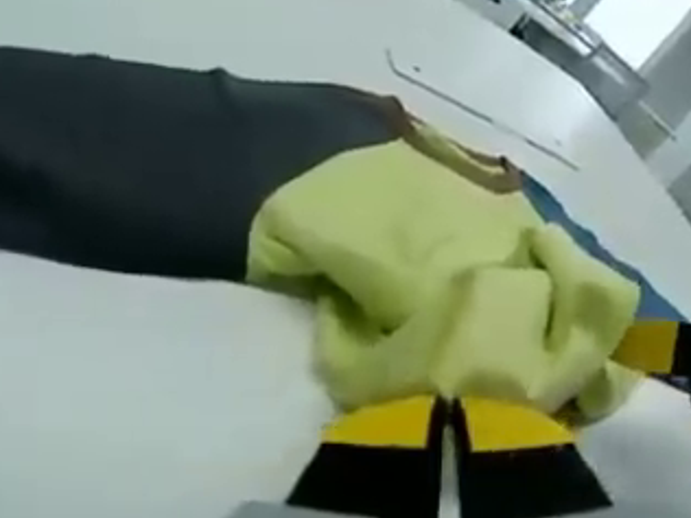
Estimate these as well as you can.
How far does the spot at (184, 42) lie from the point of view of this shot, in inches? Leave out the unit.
10.7
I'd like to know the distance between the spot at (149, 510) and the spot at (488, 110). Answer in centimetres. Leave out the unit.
49.8
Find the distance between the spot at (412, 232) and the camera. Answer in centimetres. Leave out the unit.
24.8
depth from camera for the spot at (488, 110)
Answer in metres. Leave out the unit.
0.488
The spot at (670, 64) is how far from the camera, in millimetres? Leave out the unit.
3497
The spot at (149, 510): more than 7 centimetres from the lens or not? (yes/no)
Yes.
